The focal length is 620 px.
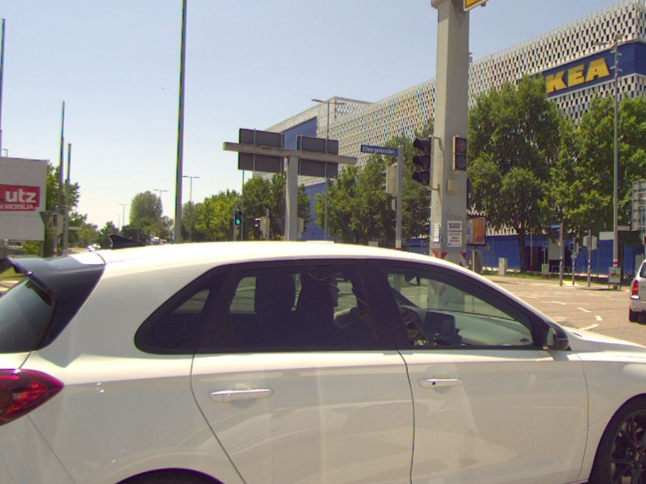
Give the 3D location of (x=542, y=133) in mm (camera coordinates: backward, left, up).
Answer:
(-58397, -21206, 9990)

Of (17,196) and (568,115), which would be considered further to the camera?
(568,115)

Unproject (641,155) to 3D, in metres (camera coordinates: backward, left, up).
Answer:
(-46.58, -24.75, 6.49)

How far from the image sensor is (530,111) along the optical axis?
59.8m

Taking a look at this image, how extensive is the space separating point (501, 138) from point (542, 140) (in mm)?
3899

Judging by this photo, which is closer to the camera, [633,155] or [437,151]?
[437,151]

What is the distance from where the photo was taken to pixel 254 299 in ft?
11.3

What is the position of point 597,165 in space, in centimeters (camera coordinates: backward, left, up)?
(-5006, -2277, 606)

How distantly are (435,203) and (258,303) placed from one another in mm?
7387

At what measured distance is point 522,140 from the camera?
58343 millimetres

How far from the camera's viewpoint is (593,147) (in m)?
51.2

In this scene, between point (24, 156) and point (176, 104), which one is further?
point (24, 156)

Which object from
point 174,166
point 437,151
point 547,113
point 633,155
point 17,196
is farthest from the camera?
point 547,113

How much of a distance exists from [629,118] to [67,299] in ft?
181

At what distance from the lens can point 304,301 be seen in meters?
2.68

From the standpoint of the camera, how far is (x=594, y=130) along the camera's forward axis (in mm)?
49918

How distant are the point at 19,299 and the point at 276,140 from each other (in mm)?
26072

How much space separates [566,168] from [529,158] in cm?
589

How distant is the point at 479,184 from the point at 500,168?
3459 mm

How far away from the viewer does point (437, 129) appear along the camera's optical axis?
34.3ft

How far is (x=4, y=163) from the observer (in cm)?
3386

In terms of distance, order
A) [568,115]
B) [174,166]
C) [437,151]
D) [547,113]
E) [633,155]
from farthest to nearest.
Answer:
[568,115]
[547,113]
[633,155]
[174,166]
[437,151]

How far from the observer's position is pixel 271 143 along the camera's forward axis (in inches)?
1070
